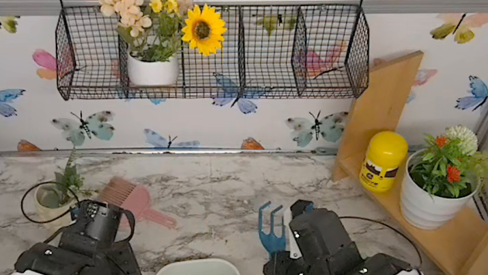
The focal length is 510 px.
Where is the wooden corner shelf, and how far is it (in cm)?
(461, 248), 96.6 cm
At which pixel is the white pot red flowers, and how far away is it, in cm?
(441, 176), 88.5 cm
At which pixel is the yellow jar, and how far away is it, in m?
(387, 150), 0.995 m
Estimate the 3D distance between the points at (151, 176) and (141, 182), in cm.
2.8
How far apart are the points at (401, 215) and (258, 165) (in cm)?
35.1
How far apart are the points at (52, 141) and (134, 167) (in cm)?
21.4
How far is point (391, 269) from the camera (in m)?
0.631
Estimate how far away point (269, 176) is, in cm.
119.8
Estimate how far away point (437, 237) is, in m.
0.994
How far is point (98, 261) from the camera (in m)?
0.682
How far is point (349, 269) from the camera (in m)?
0.676
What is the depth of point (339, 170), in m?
1.146
